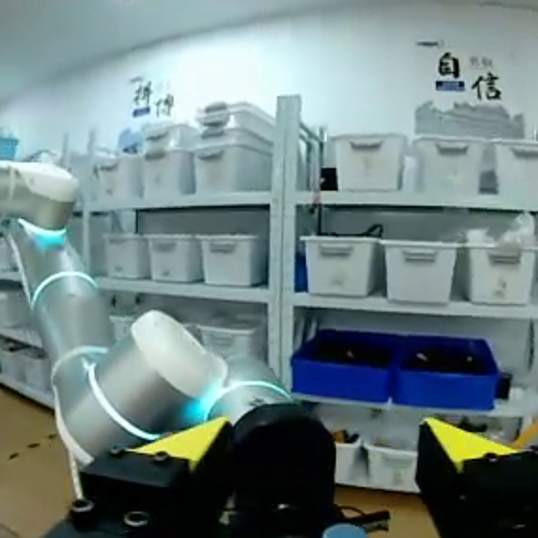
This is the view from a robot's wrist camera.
breadth of the white box near (420, 265) ... 0.25 m.
the white box near (420, 265) observed depth ... 1.43 m.
